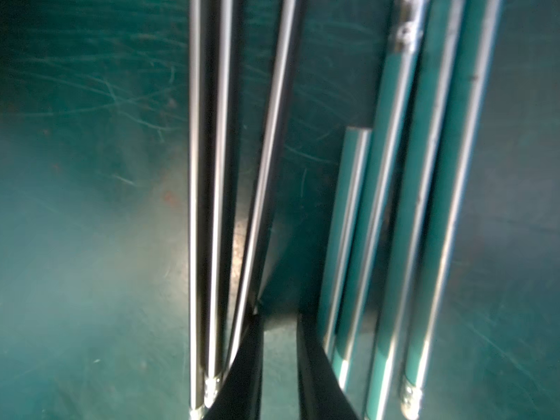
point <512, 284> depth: 83 mm
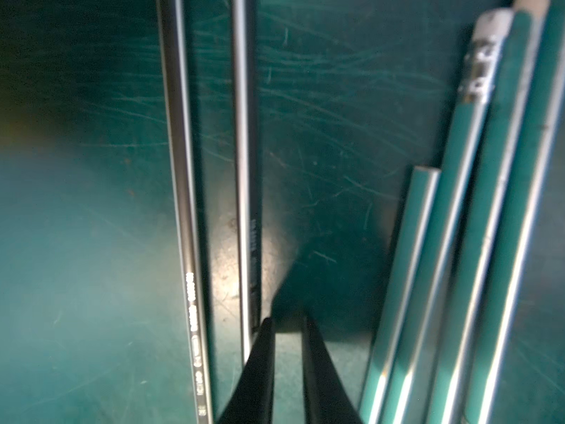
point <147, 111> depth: 83 mm
